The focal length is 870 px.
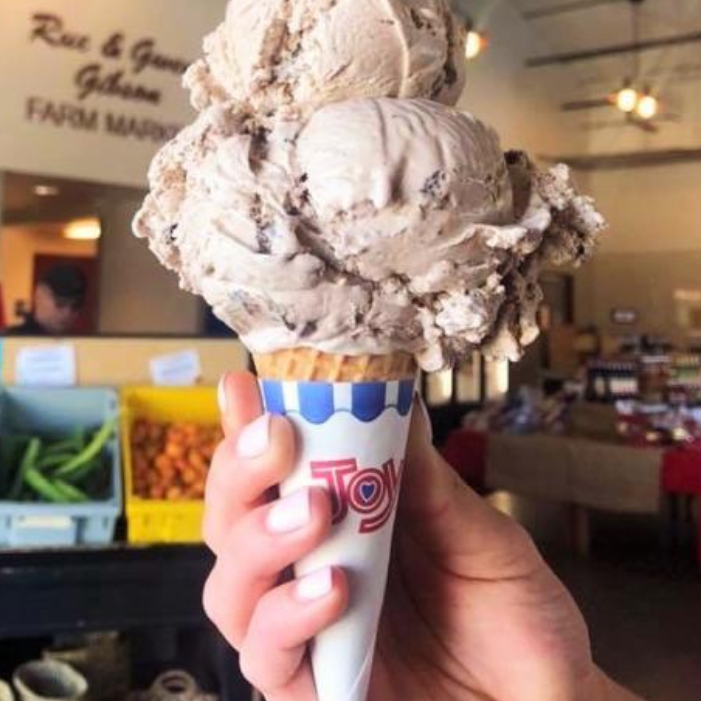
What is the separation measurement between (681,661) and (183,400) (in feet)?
9.94

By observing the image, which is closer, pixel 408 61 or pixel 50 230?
pixel 408 61

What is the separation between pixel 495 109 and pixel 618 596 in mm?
7490

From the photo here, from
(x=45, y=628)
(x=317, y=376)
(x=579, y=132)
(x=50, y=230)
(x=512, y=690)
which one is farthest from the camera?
(x=579, y=132)

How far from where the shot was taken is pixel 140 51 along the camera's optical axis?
6.51 meters

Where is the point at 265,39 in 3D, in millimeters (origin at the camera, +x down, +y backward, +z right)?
(-357, -990, -97)

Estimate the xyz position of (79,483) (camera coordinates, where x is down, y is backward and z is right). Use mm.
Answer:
(345, -2253, -705)

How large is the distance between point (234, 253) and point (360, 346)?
169 millimetres

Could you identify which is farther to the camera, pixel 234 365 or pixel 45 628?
pixel 234 365

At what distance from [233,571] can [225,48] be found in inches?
23.9

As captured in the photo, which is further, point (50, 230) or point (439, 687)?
point (50, 230)

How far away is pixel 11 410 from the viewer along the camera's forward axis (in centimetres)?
241

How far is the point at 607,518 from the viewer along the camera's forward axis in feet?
25.0

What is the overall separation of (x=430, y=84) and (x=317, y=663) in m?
0.67

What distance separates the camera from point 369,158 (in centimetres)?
88

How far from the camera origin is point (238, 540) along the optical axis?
0.91m

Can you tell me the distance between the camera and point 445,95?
1056mm

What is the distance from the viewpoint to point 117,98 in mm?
6401

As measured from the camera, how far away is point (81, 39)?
6.21m

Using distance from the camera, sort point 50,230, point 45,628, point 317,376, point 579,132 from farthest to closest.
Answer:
1. point 579,132
2. point 50,230
3. point 45,628
4. point 317,376

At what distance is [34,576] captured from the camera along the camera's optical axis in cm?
201

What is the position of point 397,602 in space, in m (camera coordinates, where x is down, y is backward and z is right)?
(0.35, -1.23, 0.07)

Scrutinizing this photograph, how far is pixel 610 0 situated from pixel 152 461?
33.4ft
